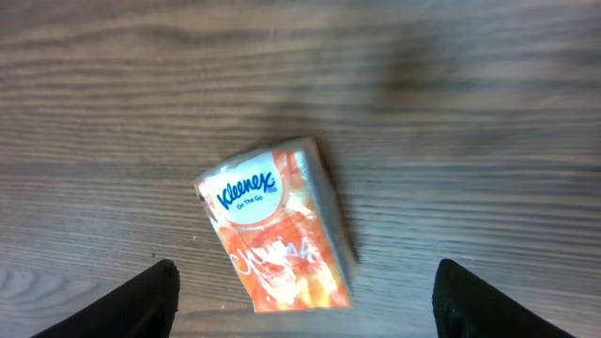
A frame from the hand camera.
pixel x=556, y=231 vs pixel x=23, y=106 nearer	pixel x=556, y=231
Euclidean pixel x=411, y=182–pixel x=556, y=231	6.0 cm
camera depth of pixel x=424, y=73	11.7 cm
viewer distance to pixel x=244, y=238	13.5 cm
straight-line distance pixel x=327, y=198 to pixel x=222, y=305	11.2 cm
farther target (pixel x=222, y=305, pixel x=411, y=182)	pixel x=222, y=305
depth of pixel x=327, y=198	13.2 cm
